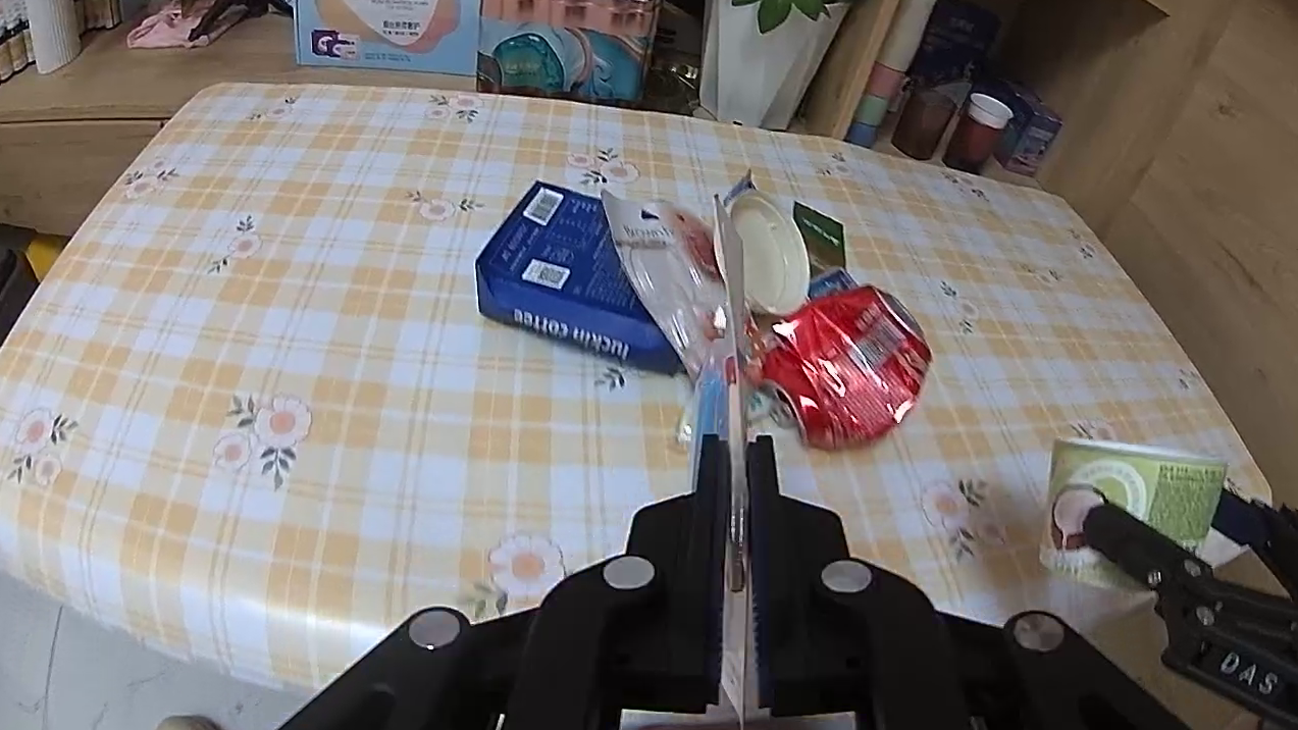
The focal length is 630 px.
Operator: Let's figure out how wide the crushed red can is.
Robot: approx. 93 mm
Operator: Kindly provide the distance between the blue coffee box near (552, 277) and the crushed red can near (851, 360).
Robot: approx. 201 mm
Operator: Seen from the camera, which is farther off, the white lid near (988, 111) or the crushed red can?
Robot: the white lid
